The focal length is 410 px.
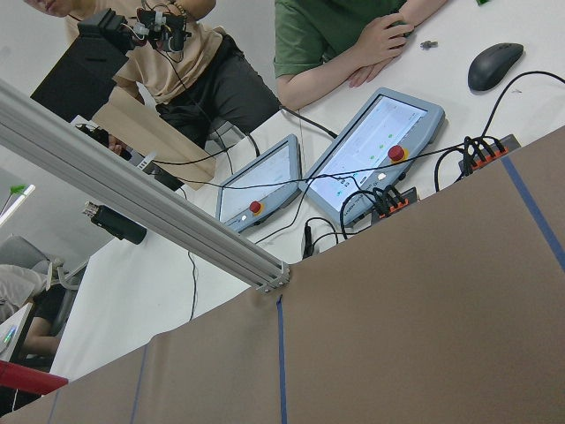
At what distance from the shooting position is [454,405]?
43.4 centimetres

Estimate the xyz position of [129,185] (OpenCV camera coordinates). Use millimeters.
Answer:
(-196, -33, 520)

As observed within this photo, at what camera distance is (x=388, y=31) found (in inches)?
38.12

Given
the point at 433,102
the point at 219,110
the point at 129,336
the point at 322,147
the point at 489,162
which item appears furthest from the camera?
the point at 219,110

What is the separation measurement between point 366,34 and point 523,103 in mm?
446

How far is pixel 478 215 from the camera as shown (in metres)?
0.526

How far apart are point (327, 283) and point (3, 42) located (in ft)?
8.508

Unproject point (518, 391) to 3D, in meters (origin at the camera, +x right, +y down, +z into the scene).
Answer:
(0.232, 0.179, 0.401)

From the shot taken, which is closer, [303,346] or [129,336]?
[303,346]

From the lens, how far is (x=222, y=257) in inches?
25.04

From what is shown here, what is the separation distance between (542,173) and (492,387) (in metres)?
0.260

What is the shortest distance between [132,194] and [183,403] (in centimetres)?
41.4

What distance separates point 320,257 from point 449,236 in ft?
0.701

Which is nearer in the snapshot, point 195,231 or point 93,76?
point 195,231

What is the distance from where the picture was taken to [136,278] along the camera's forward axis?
1.367 m

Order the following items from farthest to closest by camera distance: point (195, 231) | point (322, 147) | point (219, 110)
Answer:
point (219, 110)
point (322, 147)
point (195, 231)

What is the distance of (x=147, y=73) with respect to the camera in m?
1.577

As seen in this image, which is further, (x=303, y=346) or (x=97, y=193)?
(x=303, y=346)

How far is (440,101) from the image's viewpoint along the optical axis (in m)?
0.821

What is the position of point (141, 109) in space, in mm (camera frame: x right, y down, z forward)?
(-431, -309, 1242)

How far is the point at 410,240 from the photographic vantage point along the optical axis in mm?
577

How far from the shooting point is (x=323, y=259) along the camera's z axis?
2.202ft

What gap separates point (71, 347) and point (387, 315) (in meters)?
1.300
